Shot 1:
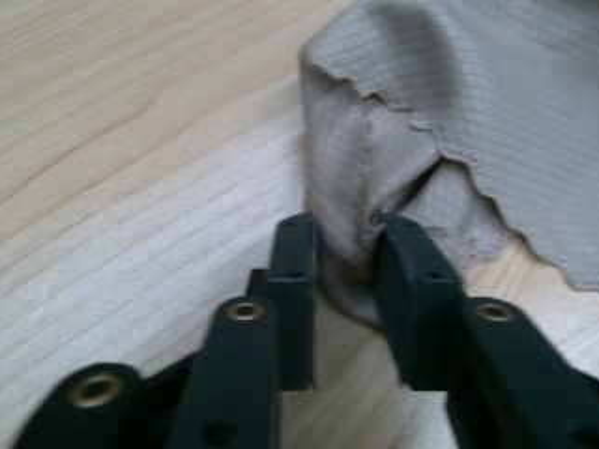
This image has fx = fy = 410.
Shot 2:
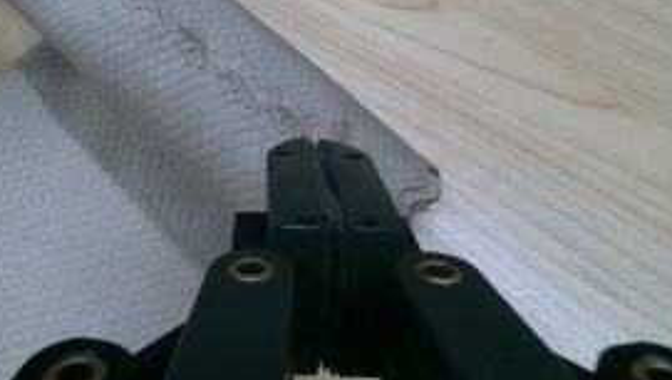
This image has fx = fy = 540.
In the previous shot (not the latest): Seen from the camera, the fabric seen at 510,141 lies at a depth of 111 mm.
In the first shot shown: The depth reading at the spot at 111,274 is 112 mm.
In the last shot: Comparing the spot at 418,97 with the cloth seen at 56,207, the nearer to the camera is the cloth seen at 56,207.
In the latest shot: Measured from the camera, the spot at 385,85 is 171 mm away.
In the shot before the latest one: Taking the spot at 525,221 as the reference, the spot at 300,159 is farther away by 21 mm.
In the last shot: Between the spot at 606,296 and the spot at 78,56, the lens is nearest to the spot at 78,56.
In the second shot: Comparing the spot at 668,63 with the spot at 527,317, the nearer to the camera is the spot at 527,317.
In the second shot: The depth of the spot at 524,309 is 148 mm.
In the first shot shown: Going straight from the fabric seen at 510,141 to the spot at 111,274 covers 116 mm.
